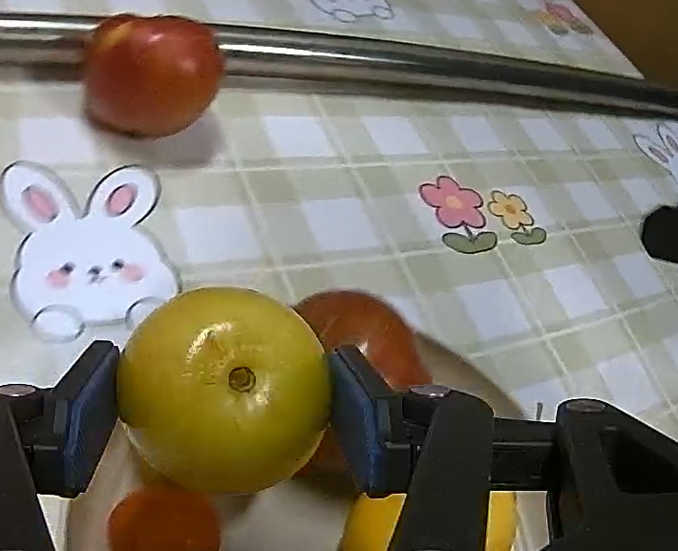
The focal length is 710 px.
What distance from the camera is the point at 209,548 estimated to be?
206 millimetres

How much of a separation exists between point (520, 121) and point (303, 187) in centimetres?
20.0

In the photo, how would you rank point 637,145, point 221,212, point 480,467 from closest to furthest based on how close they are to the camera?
point 480,467 → point 221,212 → point 637,145

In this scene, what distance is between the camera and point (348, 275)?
341mm

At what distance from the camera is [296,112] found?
40.1 cm

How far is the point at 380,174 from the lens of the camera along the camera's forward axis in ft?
1.292

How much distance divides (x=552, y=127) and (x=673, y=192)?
11.7cm

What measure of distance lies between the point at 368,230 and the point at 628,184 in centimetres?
24.0

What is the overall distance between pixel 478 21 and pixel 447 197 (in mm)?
237

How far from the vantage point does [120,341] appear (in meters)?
0.272

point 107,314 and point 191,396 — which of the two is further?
point 107,314

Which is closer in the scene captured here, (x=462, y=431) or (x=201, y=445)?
(x=462, y=431)

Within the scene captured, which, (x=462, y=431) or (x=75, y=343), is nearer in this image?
(x=462, y=431)

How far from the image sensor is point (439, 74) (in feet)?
1.472

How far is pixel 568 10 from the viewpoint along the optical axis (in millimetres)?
667

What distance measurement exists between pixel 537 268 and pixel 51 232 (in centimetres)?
26.0

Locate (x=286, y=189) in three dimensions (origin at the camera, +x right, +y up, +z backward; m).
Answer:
(-0.026, 0.043, -0.359)

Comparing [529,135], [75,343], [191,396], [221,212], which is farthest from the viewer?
[529,135]

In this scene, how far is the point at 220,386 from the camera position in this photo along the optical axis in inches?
5.05

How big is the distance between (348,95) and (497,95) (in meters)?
0.129

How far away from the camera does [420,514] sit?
7.7cm

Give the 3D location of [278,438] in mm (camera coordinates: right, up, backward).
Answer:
(-11, -31, -131)

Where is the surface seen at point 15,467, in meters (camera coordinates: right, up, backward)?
(-0.038, -0.025, -0.079)
